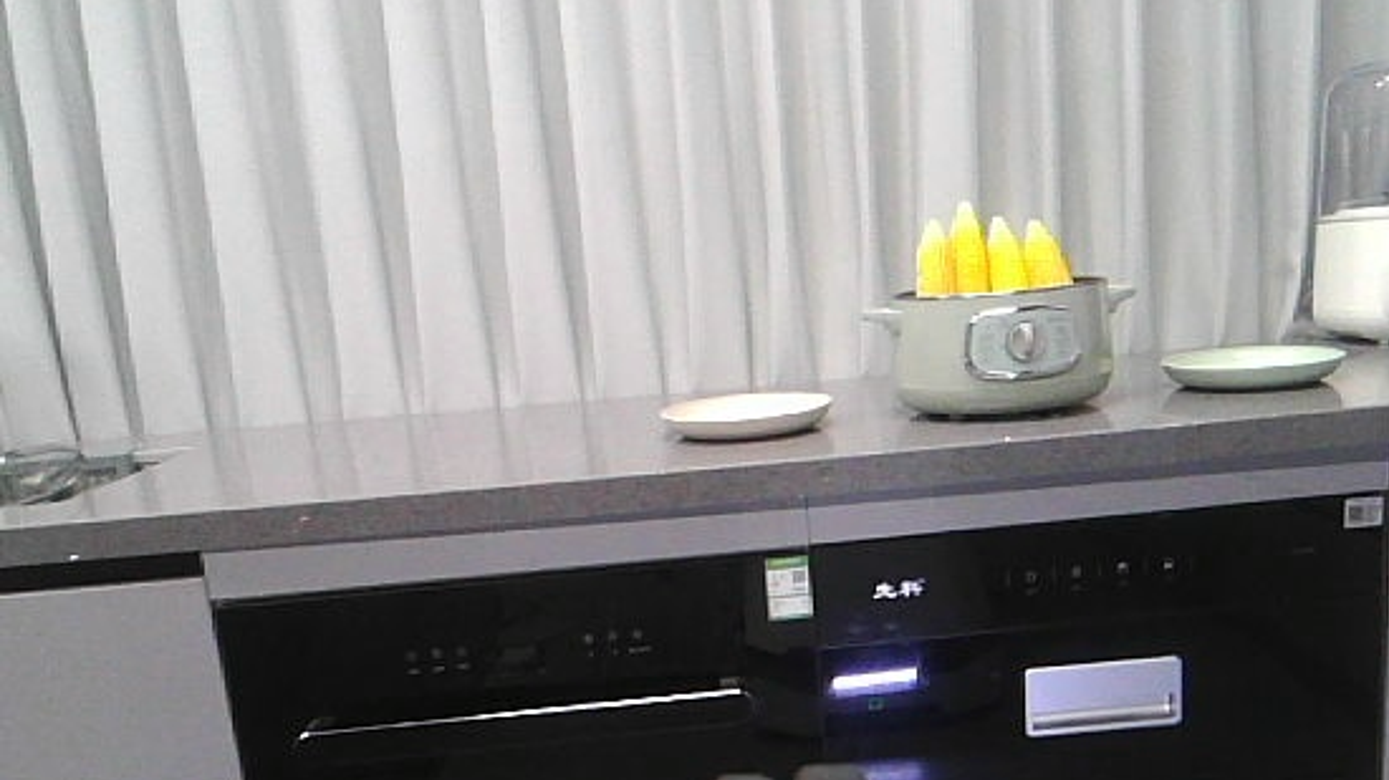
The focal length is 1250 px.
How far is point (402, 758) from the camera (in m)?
1.26
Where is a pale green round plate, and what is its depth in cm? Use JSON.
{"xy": [1256, 367], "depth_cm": 137.8}
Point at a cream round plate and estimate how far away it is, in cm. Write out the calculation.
Position in the image: (746, 415)
Edge pixels: (660, 416), (827, 416)
Size in pixels = 827 - 660 = 167 px
Real size ~ 19.6 cm
Distance = focal length * real size / size in pixels = 1250 * 19.6 / 167 = 146.7 cm
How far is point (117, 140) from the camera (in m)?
1.66
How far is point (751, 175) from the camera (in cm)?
176.3
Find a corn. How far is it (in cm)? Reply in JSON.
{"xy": [1001, 256], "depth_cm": 145.6}
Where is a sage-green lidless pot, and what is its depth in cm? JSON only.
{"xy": [998, 357], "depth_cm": 128.4}
